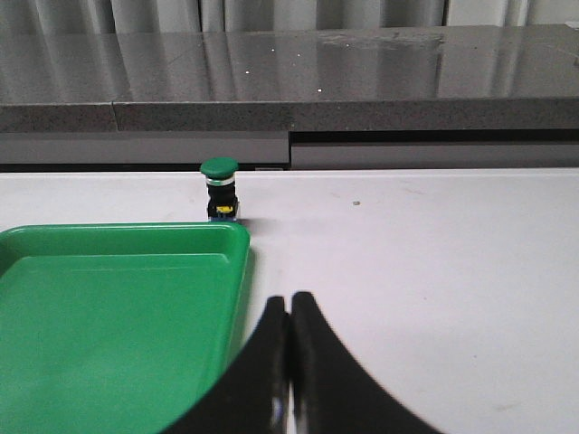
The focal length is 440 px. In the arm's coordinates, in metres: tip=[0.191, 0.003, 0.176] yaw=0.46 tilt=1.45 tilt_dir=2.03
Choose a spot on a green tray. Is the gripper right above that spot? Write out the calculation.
Green tray: pixel (118, 312)
Where the gripper would land: below the picture
Error right in the picture ≈ -0.152 m
Error up in the picture ≈ 0.202 m
Picture right, in the arm's axes = (cos(yaw), sin(yaw)) = (cos(0.46), sin(0.46)) = (0.896, 0.444)
Picture up, in the arm's axes = (-sin(yaw), cos(yaw)) = (-0.444, 0.896)
Move = error right × picture right + error up × picture up = -0.152 × (0.896, 0.444) + 0.202 × (-0.444, 0.896) = (-0.226, 0.114) m
Target = tip + move = (0.191, 0.003) + (-0.226, 0.114) = (-0.035, 0.117) m
Distance to move = √((-0.226)² + 0.114²) = 0.253 m
Lined up (within 0.02 m)? 0.253 ≥ 0.02, so no
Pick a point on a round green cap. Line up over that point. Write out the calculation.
Round green cap: pixel (220, 167)
Where the gripper would land: below the picture
Error right in the picture ≈ -0.074 m
Error up in the picture ≈ 0.319 m
Picture right, in the arm's axes = (cos(yaw), sin(yaw)) = (cos(0.46), sin(0.46)) = (0.896, 0.444)
Picture up, in the arm's axes = (-sin(yaw), cos(yaw)) = (-0.444, 0.896)
Move = error right × picture right + error up × picture up = -0.074 × (0.896, 0.444) + 0.319 × (-0.444, 0.896) = (-0.208, 0.253) m
Target = tip + move = (0.191, 0.003) + (-0.208, 0.253) = (-0.017, 0.256) m
Distance to move = √((-0.208)² + 0.253²) = 0.328 m
Lined up before moving (within 0.02 m)? 0.328 ≥ 0.02, so no
